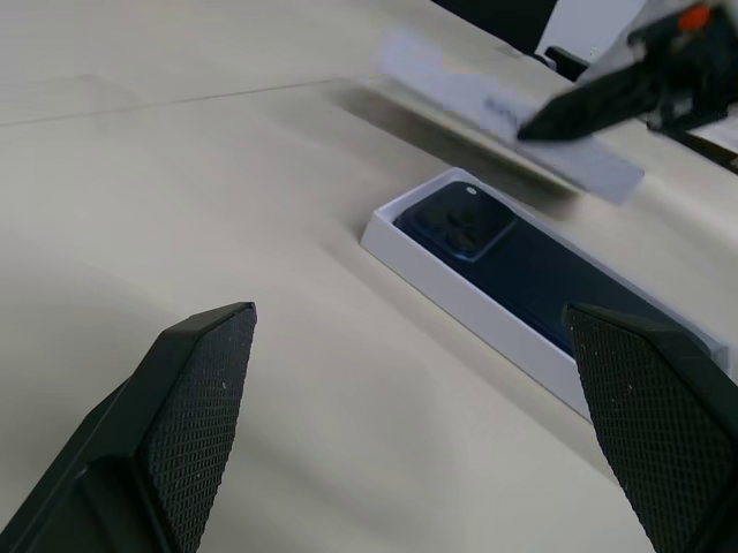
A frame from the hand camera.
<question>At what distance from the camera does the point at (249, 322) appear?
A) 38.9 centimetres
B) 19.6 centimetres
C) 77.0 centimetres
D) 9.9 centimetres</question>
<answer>D</answer>
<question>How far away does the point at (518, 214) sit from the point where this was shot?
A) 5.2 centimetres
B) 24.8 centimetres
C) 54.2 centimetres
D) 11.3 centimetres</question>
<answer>B</answer>
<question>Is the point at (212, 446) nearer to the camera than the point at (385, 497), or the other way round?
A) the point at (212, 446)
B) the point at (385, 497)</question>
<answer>A</answer>
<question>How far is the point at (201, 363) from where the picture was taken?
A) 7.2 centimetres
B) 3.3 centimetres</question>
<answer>A</answer>
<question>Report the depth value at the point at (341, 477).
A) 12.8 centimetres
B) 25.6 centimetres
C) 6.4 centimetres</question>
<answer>A</answer>
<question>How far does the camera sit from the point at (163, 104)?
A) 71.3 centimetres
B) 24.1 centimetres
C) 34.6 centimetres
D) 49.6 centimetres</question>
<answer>B</answer>
